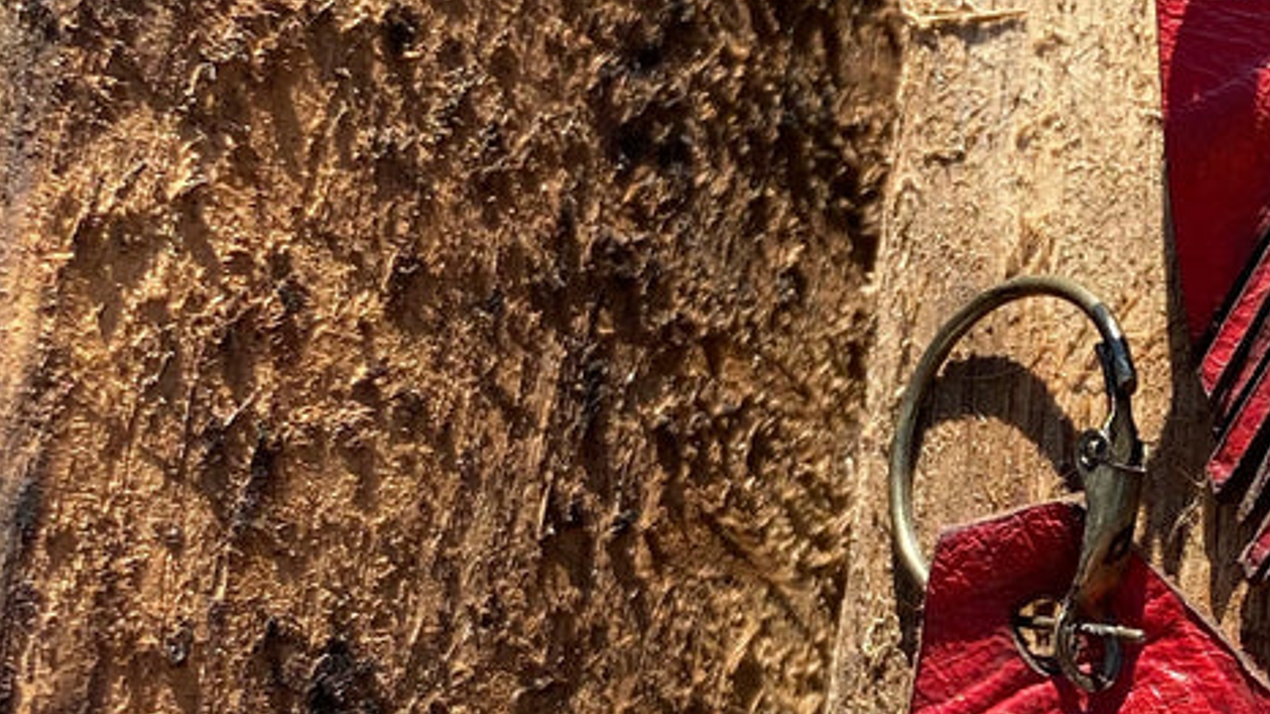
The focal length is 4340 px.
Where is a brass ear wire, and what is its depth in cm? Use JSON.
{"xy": [1091, 478], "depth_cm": 22.4}
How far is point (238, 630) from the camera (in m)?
0.221
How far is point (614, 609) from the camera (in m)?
0.240
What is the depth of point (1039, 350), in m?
0.237
